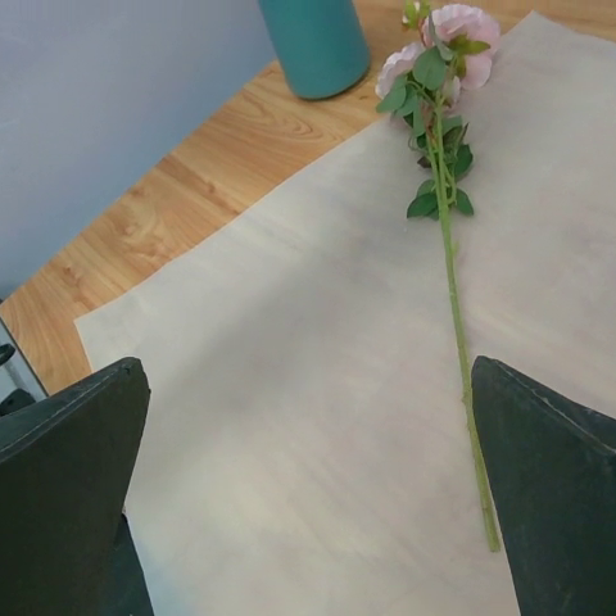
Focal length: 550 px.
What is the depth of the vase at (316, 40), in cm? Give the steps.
Actual span ~ 9.1 cm
Edge pixels: (277, 54), (359, 26)
Span in the image = sqrt((359 - 277)**2 + (54 - 26)**2) = 87 px
Distance from the camera = focal length * actual span / span in the image = 550 * 9.1 / 87 = 57.5 cm
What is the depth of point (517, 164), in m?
0.46
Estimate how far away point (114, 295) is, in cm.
55.3
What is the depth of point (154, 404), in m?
0.46
